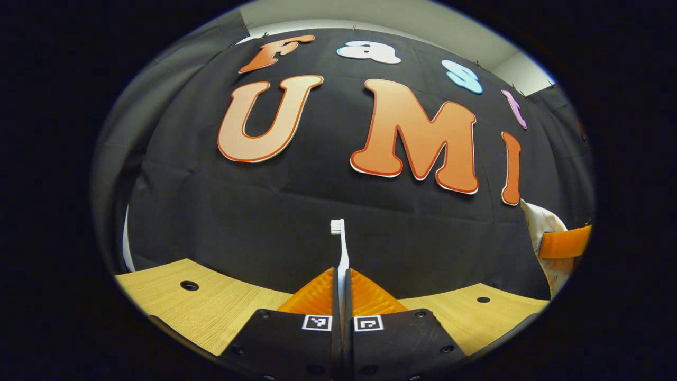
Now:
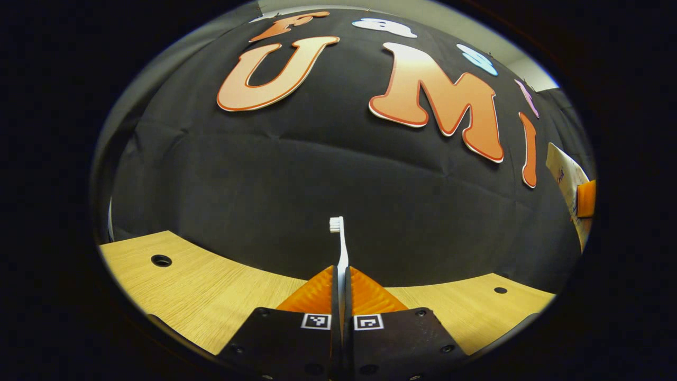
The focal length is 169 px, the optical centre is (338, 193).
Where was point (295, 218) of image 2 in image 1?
[296, 253]
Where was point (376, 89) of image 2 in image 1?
[357, 142]
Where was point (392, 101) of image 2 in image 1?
[370, 154]
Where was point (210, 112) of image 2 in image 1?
[213, 156]
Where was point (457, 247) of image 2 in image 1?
[433, 269]
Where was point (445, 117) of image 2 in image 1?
[419, 162]
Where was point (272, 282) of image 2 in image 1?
[281, 300]
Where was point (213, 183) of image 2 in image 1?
[227, 223]
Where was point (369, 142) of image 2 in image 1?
[351, 192]
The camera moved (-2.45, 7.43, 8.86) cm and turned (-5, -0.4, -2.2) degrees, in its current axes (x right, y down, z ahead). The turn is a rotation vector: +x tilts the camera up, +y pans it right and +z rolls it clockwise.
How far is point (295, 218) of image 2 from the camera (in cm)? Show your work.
In image 1: (296, 253)
Lens distortion: too large to triangulate
Depth by eye ≈ 31.0 cm
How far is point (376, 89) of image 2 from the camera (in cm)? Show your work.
In image 1: (357, 142)
Lens distortion: too large to triangulate
Depth by eye ≈ 27.9 cm
